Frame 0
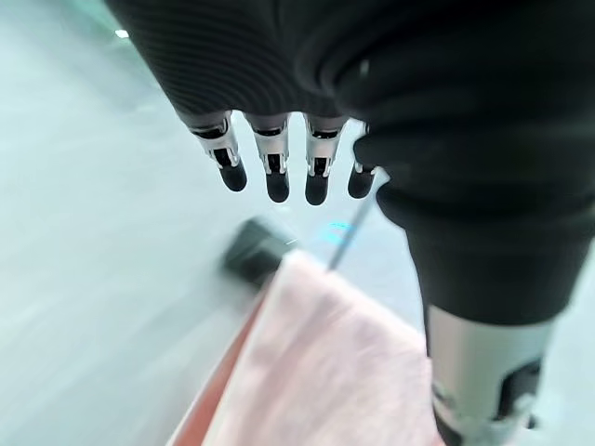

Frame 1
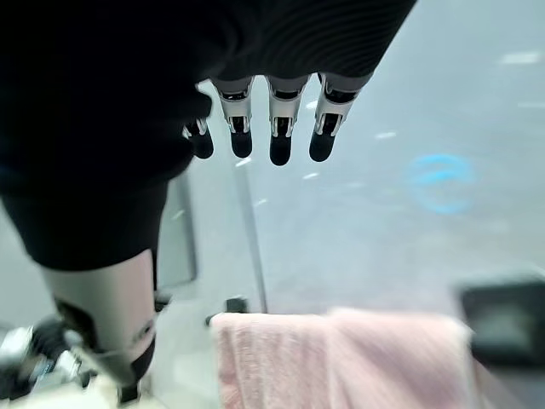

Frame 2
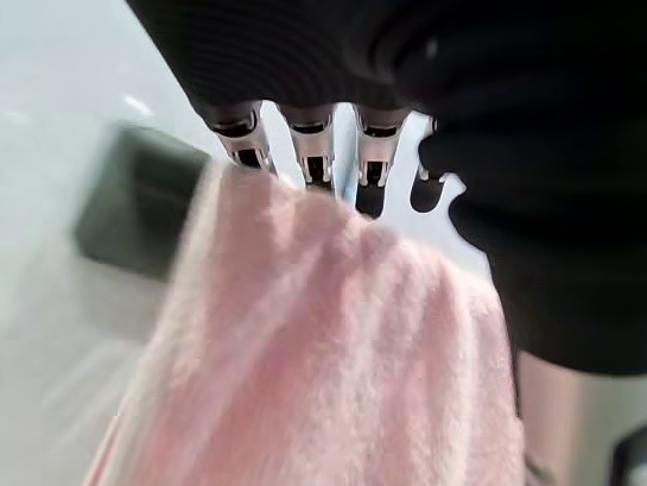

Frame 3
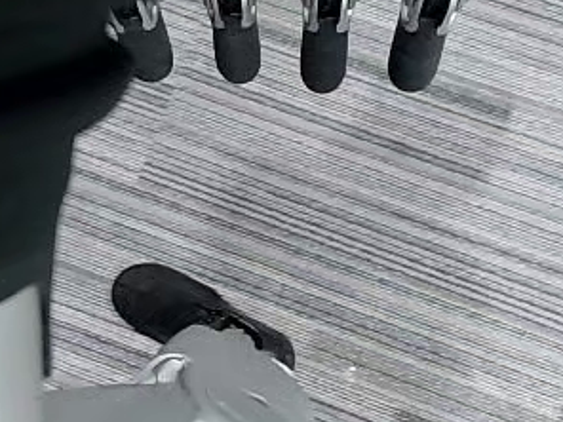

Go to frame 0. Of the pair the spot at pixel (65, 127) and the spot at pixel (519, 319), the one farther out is the spot at pixel (65, 127).
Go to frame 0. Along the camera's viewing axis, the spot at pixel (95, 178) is 28 centimeters out.
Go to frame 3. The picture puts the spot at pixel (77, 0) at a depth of 6 centimeters.
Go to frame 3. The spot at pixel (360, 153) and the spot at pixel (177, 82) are 19 centimeters apart.
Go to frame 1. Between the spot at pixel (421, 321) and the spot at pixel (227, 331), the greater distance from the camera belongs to the spot at pixel (227, 331).
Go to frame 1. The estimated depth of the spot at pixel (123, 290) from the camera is 10 centimeters.
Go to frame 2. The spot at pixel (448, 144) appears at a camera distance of 6 centimeters.
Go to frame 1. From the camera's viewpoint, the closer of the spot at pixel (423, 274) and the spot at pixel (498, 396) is the spot at pixel (498, 396).
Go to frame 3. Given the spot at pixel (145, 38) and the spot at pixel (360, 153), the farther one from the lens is the spot at pixel (360, 153).
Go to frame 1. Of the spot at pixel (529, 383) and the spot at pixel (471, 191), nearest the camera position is the spot at pixel (529, 383).
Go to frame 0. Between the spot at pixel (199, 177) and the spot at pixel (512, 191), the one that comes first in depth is the spot at pixel (512, 191).
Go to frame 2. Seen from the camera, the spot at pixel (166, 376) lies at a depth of 15 centimeters.
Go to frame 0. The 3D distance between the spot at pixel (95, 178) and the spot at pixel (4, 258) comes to 10 centimeters.
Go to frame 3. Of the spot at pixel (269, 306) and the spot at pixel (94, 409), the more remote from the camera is the spot at pixel (269, 306).
